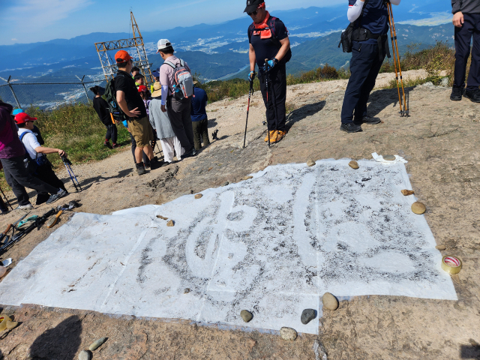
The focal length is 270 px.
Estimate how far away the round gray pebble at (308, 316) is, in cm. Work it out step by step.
Endpoints: (300, 316), (316, 316)
Physical size ~ 12.1 cm
Apparent size = 316 - 300 = 16 px
Distance = focal length * physical size / apparent size = 270 * 12.1 / 16 = 204.2 cm
